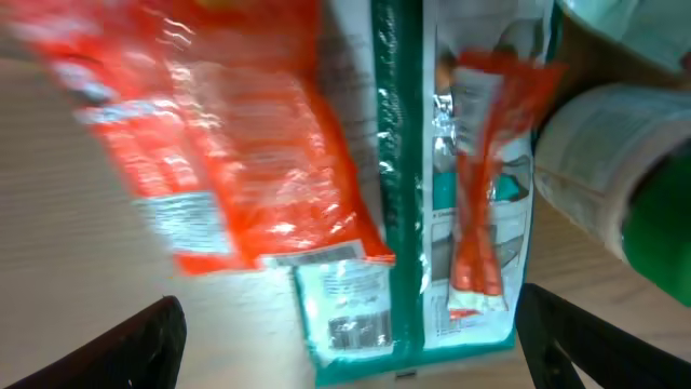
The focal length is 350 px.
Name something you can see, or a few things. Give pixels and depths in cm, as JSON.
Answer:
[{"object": "red packet", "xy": [239, 141], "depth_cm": 12.1}]

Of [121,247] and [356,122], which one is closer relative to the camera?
[356,122]

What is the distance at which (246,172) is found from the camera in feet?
0.421

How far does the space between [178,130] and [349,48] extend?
0.237 ft

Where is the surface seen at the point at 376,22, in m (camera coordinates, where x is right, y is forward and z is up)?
(0.013, 0.135, 0.066)

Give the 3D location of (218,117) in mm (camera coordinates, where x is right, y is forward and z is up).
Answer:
(-41, 116, 25)

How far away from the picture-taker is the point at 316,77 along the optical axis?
10.8 cm

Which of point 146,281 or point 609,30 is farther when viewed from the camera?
point 146,281

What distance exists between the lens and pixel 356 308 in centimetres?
20.1

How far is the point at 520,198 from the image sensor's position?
178mm

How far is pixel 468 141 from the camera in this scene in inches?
6.25

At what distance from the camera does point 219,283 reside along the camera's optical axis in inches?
7.92

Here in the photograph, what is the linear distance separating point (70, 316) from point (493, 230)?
0.243 metres

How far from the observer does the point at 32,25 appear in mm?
110

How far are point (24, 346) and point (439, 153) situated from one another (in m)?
0.263

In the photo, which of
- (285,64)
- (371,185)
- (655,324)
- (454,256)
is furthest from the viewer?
(655,324)

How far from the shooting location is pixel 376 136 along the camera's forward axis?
15.7cm
